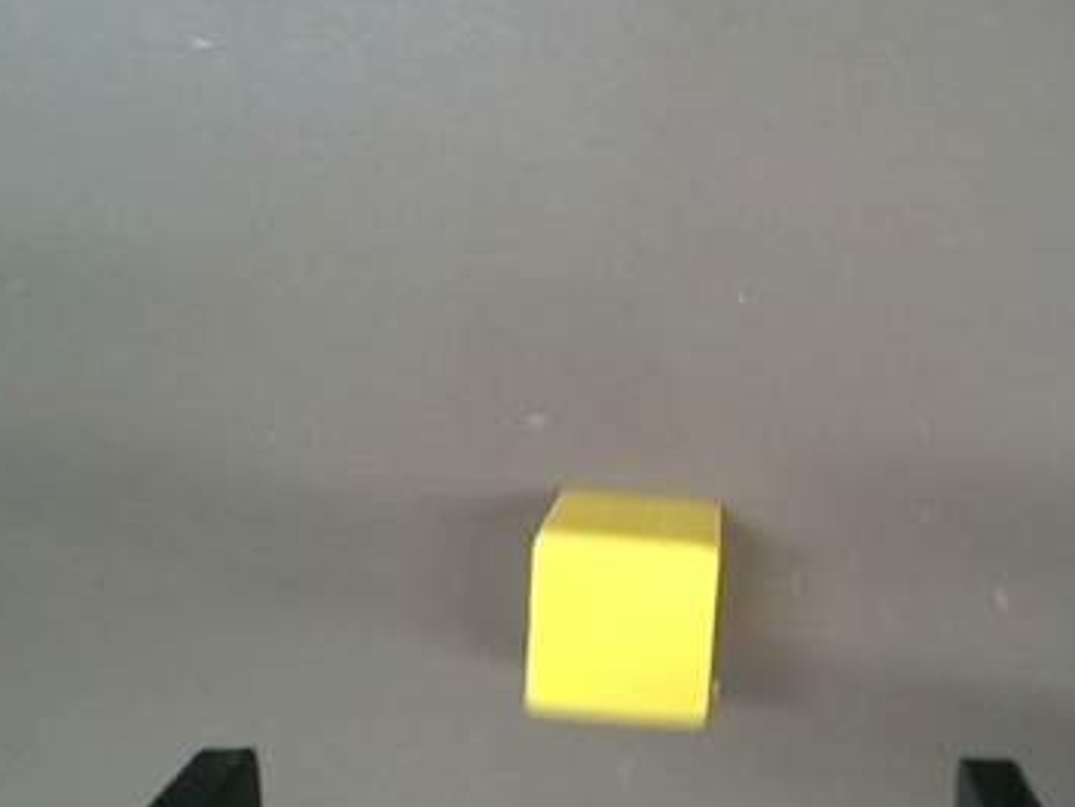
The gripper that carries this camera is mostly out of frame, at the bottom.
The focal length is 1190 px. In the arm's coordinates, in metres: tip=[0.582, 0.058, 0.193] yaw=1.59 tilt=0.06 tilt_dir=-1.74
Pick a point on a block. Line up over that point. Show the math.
Block: at (624, 563)
Spot straight below the gripper: (697, 484)
Offset right in the image ≈ -0.017 m
Offset up in the image ≈ -0.011 m
Image right, in the arm's axes = (cos(yaw), sin(yaw)) = (cos(1.59), sin(1.59)) = (-0.019, 1.000)
Image up, in the arm's axes = (-sin(yaw), cos(yaw)) = (-1.000, -0.019)
Move = offset right × image right + offset up × image up = -0.017 × (-0.019, 1.000) + (-0.011) × (-1.000, -0.019) = (0.011, -0.017) m
Target = tip + move = (0.582, 0.058) + (0.011, -0.017) = (0.593, 0.041) m
Distance to move = √(0.011² + (-0.017)²) = 0.02025 m
Lined up to begin with (within 0.02 m)? 0.02025 ≥ 0.02, so no
